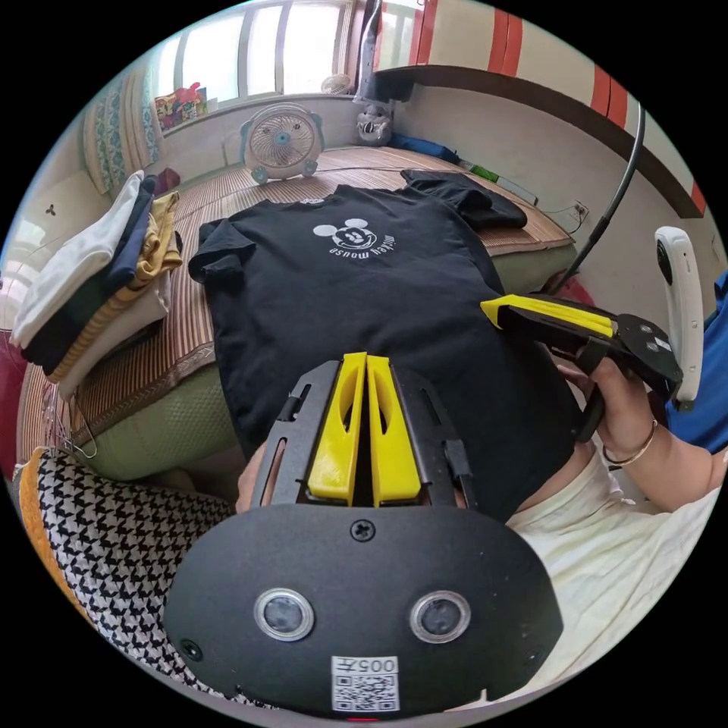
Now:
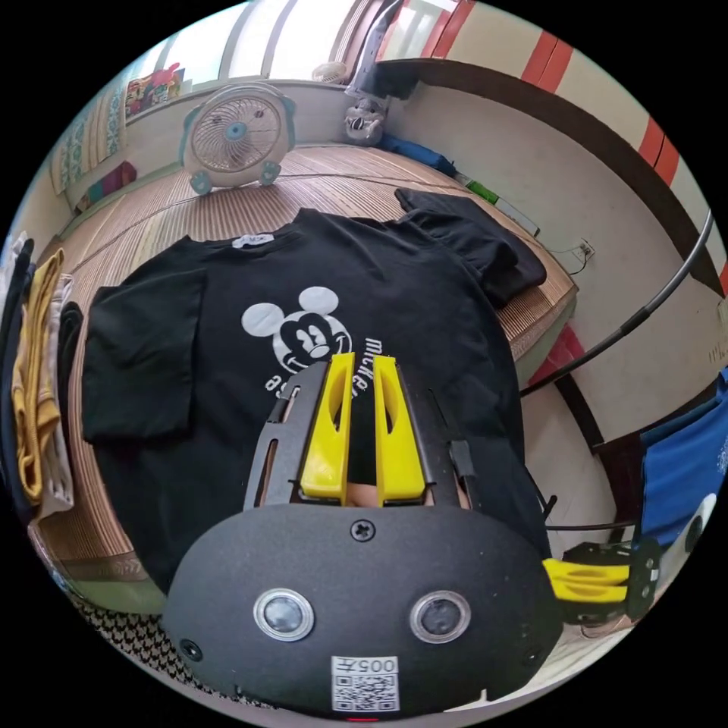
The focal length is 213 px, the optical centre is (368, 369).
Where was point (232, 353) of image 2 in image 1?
[308, 241]
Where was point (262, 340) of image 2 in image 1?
[326, 237]
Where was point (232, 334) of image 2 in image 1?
[307, 235]
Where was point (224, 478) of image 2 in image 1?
[302, 285]
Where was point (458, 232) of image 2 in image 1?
[442, 188]
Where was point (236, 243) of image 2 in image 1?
[300, 203]
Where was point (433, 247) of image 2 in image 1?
[426, 198]
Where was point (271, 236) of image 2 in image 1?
[322, 199]
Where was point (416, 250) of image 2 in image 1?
[415, 202]
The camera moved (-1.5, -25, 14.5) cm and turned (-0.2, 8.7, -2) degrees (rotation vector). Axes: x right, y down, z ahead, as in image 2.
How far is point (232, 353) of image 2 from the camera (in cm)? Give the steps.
Same point in image 1: (308, 241)
Lens distortion: too large to triangulate
Depth ~ 21.4 cm
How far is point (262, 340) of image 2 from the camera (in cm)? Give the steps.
Same point in image 1: (326, 237)
Lens distortion: too large to triangulate
Depth ~ 23.0 cm
